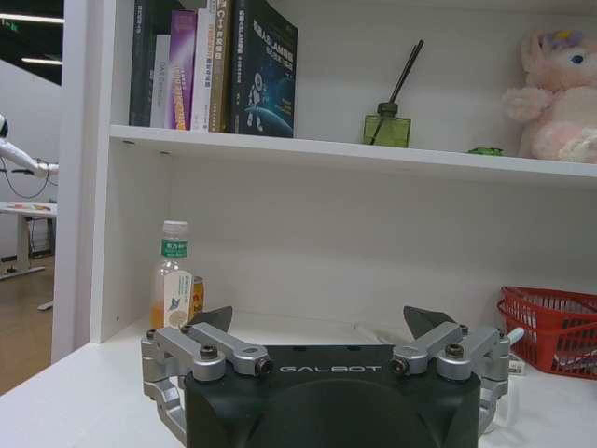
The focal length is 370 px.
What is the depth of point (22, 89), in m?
4.056
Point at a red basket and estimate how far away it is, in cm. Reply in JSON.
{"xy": [558, 319], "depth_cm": 58.5}
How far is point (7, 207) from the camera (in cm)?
265.8
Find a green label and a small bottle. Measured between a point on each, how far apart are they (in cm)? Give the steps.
Green label: at (179, 247), depth ~ 58.0 cm
Small bottle: at (393, 133), depth ~ 71.1 cm
Gap across the image ~ 42.9 cm
Depth gap = 71.1 - 58.0 = 13.1 cm
Straight-line distance = sqrt(gap across the image**2 + depth gap**2) = sqrt(42.9**2 + 13.1**2) = 44.9 cm
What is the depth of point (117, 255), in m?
0.598
